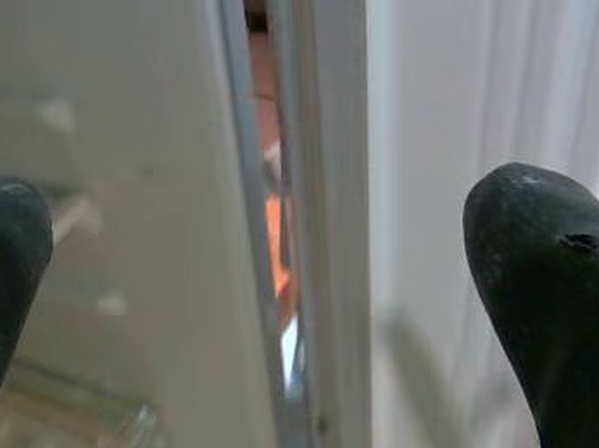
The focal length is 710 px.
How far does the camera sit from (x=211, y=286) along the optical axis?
384mm

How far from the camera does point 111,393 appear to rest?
1.581 feet

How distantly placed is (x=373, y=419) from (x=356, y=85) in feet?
0.69

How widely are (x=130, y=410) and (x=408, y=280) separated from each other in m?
0.25

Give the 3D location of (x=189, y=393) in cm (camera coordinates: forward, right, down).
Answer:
(45.2, -7.3, 11.1)

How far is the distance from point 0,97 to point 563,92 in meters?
0.27

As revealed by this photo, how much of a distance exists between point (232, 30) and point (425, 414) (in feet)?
0.70

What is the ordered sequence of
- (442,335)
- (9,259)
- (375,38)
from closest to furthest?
(9,259) → (375,38) → (442,335)

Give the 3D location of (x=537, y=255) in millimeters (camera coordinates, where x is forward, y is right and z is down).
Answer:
(84, 27, 4)

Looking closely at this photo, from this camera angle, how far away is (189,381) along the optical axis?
1.456ft

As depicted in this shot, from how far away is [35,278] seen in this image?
9.4 cm

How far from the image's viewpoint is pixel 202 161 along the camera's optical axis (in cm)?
32.9

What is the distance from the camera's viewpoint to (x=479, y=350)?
11.86 inches

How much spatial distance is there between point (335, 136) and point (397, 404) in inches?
6.38

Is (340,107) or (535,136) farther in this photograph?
(340,107)

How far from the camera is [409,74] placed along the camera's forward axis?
0.865 feet

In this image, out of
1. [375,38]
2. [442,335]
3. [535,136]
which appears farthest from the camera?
[442,335]

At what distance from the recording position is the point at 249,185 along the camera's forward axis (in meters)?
0.34

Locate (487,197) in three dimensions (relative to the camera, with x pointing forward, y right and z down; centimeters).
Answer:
(9.6, 2.5, -0.4)

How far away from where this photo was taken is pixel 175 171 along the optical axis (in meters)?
0.34

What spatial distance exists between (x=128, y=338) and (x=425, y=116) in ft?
0.85

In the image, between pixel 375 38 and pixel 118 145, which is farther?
pixel 118 145

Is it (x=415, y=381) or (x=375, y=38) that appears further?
(x=415, y=381)
